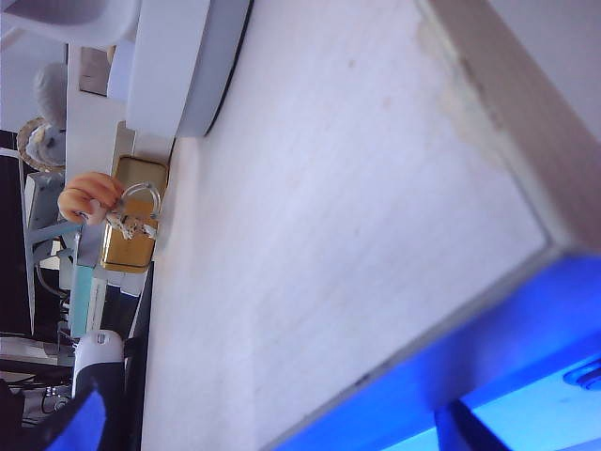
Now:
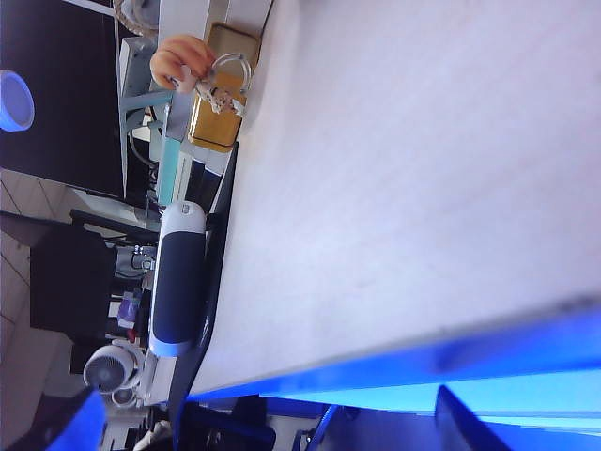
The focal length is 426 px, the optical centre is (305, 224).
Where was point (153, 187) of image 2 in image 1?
[65, 317]
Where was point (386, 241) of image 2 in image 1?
[268, 347]
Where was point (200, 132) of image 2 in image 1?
[113, 257]
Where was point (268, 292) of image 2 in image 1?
[187, 412]
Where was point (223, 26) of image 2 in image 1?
[131, 158]
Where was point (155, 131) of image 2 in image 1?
[65, 258]
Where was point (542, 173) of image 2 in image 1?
[339, 291]
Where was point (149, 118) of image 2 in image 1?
[58, 246]
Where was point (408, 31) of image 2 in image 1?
[268, 182]
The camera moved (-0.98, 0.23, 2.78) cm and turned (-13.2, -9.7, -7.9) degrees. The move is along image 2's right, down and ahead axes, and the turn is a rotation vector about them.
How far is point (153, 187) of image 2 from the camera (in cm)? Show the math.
In image 1: (65, 317)
Lens distortion: small
With the camera's turn undone = (65, 317) rotated by (13.2, 9.7, 7.9) degrees = (152, 188)
Disparity in x = 152 - 153 = -1 px, too small to triangulate
Estimated depth ~ 138.1 cm
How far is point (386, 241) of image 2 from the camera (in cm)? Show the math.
In image 1: (268, 347)
Lens distortion: small
With the camera's turn undone = (268, 347) rotated by (13.2, 9.7, 7.9) degrees = (331, 244)
Disparity in x = 331 - 386 = -55 px
Pixels from centre = 331 - 305 = 26 px
Depth = (focal length * move right - pixels from centre * move ahead) / disparity = (426 * (-0.98) - 26 * 2.78) / (-55) = (-417.48 - 72.28) / (-55) = -489.76 / (-55) = 8.9 cm
